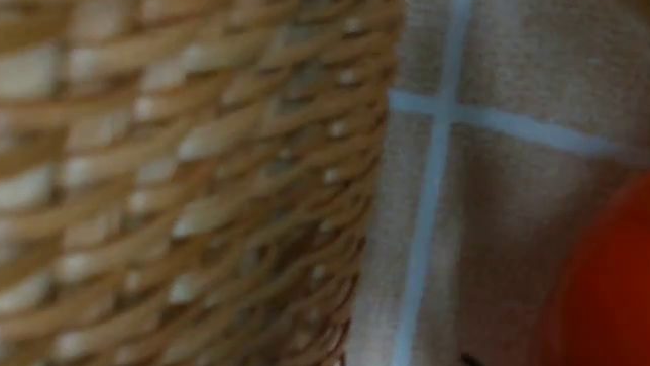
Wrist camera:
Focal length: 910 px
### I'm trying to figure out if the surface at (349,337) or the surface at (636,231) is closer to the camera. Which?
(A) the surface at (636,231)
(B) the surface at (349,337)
A

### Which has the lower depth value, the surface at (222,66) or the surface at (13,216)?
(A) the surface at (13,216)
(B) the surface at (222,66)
A

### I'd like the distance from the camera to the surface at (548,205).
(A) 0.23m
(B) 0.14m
B

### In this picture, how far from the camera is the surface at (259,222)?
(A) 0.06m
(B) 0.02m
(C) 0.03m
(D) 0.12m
D

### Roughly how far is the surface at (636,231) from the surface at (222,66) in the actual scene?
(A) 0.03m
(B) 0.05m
B

